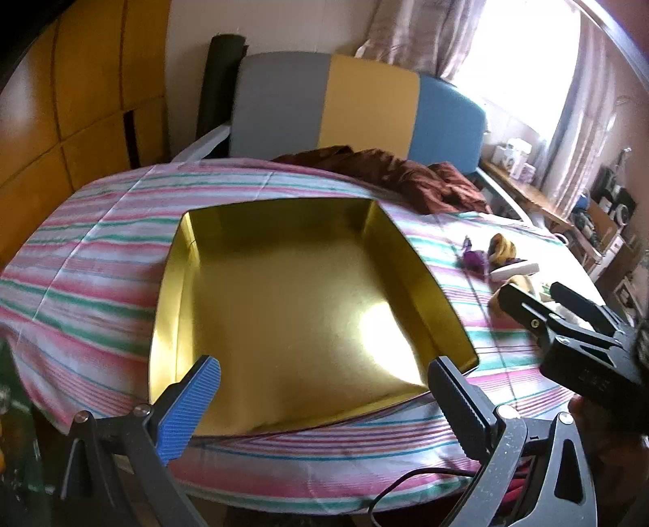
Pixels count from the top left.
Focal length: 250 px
Q1. In terms of distance from the camera, does the gold tin at (299, 307) exceed the spot at (335, 97)? Return JSON.
A1. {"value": false}

Q2. How far is the spot at (204, 376) from me, looking through this camera? In cm, please. Return JSON.
A2. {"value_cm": 9.3}

Q3. How much distance separates the camera from the spot at (397, 249)? In cm, please. Return JSON.
A3. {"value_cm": 31.4}

Q4. What's the camera's distance to the spot at (151, 257)? In cm, please. Return JSON.
A4. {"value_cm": 29.3}

Q5. distance from the gold tin at (299, 307) to the spot at (151, 257)? In cm, please. Return JSON.
A5. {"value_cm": 22.9}

Q6. camera to the spot at (326, 474) distance pls
In cm, please. Return JSON.
A6. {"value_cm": 16.0}

Q7. What is the true 3D distance from the spot at (473, 277) to the spot at (214, 169)? In cm, please. Return JSON.
A7. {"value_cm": 57.4}

